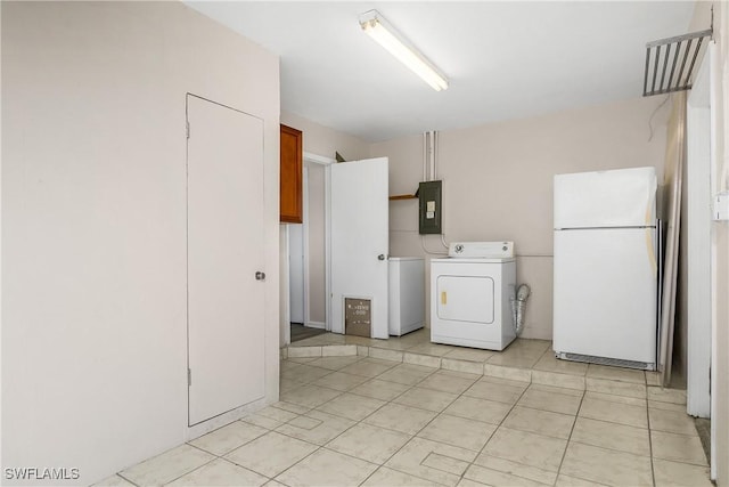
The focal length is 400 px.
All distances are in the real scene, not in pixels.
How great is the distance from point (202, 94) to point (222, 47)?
377 millimetres

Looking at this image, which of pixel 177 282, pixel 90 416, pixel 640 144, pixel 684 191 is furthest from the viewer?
pixel 640 144

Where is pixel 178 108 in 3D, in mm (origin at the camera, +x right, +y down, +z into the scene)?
(-1089, -786, 2365)

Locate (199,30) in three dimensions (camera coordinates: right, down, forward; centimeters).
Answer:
(-101, -131, 248)

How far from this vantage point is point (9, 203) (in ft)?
5.60

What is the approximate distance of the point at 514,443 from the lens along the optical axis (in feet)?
7.71

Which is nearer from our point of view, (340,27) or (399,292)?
(340,27)

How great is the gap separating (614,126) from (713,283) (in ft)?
8.78

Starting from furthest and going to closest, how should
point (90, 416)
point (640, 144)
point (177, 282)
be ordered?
point (640, 144)
point (177, 282)
point (90, 416)

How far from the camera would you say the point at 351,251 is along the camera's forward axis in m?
4.84

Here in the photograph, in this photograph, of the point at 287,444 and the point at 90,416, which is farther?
the point at 287,444

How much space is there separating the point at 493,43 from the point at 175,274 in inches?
104

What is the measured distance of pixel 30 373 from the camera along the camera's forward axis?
1754 mm

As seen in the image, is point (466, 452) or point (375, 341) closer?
point (466, 452)

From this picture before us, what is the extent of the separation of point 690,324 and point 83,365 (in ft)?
11.4

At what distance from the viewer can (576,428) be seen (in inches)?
99.9

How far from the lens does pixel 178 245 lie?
2.36m

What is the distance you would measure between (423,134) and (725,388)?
4065 mm

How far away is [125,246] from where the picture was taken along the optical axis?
2.10 meters

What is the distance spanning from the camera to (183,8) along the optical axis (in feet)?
7.84

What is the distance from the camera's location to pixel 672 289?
2.98m

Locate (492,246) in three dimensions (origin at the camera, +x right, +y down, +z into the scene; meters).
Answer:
(1.42, 0.04, 4.48)

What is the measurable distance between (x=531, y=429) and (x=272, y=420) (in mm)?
1660
